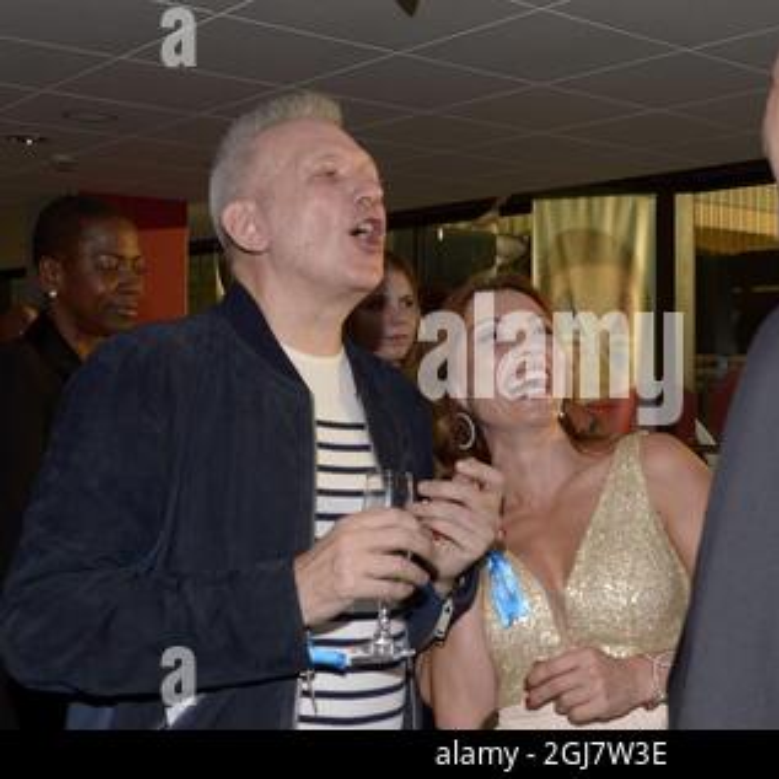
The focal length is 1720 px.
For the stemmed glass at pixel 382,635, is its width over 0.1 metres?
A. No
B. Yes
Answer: A
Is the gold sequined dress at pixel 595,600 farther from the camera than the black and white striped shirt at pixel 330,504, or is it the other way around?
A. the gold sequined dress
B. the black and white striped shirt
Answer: A
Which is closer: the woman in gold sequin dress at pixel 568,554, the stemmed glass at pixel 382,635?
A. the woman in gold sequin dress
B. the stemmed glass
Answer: B
